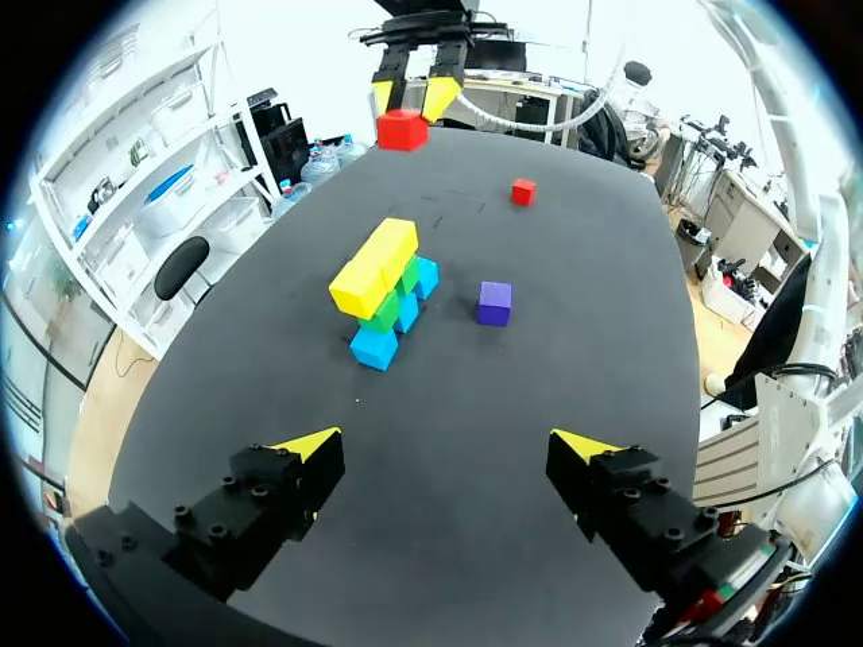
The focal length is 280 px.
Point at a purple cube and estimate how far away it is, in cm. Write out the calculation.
Pixel: (495, 295)
Endpoints: (492, 325), (496, 283)
Size in pixels = sqrt((496 - 492)^2 + (325 - 283)^2) = 42 px
Actual size ≈ 4.1 cm
Distance = focal length * actual size / size in pixels = 280 * 4.1 / 42 = 27.3 cm
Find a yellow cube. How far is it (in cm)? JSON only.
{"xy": [358, 290], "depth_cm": 19.6}
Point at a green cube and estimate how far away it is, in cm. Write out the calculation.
Pixel: (384, 317)
Endpoints: (368, 328), (398, 304)
Size in pixels = sqrt((398 - 368)^2 + (328 - 304)^2) = 38 px
Actual size ≈ 3.4 cm
Distance = focal length * actual size / size in pixels = 280 * 3.4 / 38 = 25.1 cm
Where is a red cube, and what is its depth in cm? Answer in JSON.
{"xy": [402, 128], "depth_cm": 17.3}
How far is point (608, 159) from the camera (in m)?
0.917
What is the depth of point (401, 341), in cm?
27.5
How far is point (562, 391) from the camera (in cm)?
23.7
